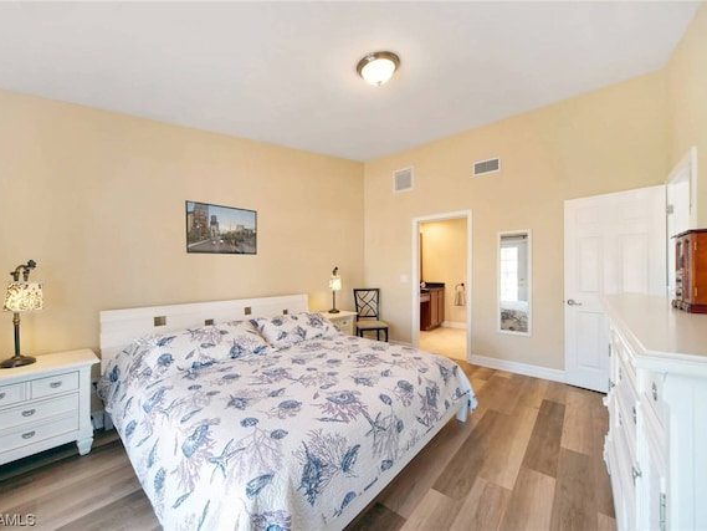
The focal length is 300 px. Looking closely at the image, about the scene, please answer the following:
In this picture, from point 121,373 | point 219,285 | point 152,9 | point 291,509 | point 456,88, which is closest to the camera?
point 291,509

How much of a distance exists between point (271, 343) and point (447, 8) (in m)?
2.83

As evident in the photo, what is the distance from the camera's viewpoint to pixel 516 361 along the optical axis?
11.8 feet

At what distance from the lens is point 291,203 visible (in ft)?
13.1

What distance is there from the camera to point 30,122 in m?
2.39

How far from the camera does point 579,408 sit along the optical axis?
273 centimetres

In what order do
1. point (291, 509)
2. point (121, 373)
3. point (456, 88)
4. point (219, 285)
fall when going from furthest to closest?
point (219, 285) > point (456, 88) > point (121, 373) > point (291, 509)

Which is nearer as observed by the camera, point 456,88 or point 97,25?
point 97,25

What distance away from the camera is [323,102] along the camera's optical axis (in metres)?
2.93

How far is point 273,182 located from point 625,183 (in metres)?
3.72

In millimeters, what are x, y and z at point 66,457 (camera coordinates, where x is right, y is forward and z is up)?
(-2089, 2158, -1390)

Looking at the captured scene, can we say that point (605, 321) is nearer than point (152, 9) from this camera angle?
No

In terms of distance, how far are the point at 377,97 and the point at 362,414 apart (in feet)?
9.00

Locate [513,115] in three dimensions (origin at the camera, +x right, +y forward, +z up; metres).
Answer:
(1.81, 3.41, 1.70)

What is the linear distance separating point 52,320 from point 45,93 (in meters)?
1.84

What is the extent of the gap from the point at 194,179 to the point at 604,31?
3683 mm

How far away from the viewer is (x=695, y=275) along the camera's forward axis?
122 cm

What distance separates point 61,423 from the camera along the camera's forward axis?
2.10 meters

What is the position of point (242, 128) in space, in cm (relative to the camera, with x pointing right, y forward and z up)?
(-123, 331, 151)

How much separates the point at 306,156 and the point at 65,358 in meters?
3.30

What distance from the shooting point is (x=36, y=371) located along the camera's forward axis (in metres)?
1.99

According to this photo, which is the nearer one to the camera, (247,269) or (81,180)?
(81,180)

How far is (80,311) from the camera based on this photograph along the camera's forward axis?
99.8 inches
